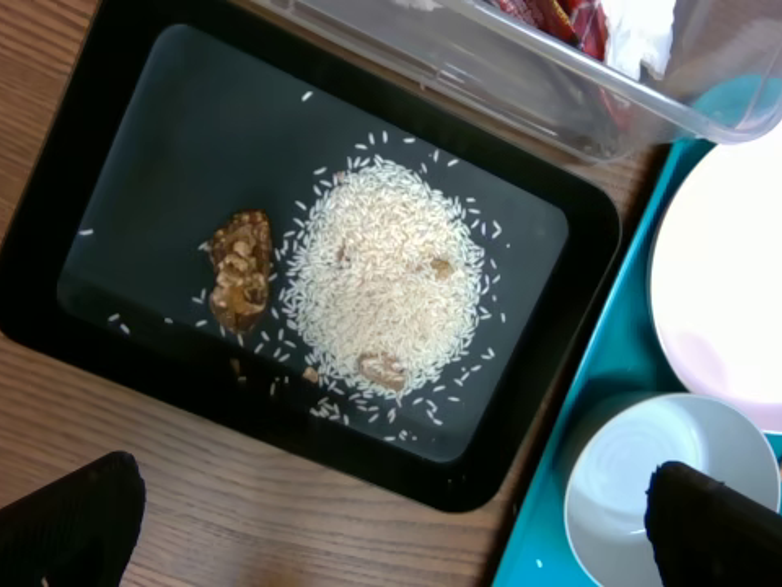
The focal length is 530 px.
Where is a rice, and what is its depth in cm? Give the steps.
Pixel: (383, 227)
Edge pixels: (338, 378), (434, 191)
Size in pixels = sqrt((434 - 338)^2 + (378 - 191)^2) = 210 px
Physical size: about 11.7 cm
Distance from the camera = focal length * physical size / size in pixels = 530 * 11.7 / 210 = 29.5 cm
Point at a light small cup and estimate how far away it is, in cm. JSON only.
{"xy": [644, 431], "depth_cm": 31.6}
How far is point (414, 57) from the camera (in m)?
0.281
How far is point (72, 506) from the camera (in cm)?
7.5
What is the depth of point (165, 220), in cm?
28.2
